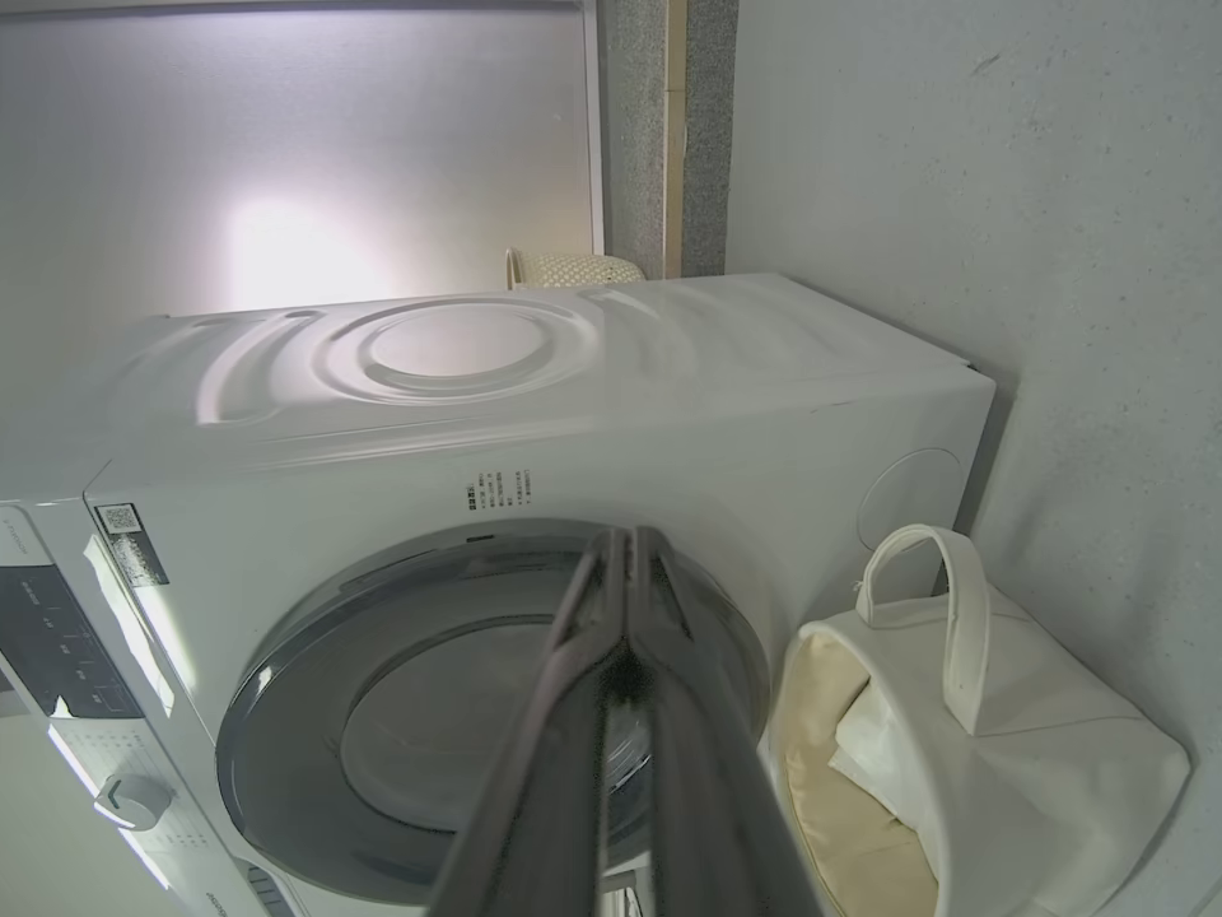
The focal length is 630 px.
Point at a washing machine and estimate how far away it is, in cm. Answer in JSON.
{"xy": [252, 545], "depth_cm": 43.3}
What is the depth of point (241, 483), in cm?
41.0
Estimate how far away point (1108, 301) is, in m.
0.455
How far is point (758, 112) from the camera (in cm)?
93.7
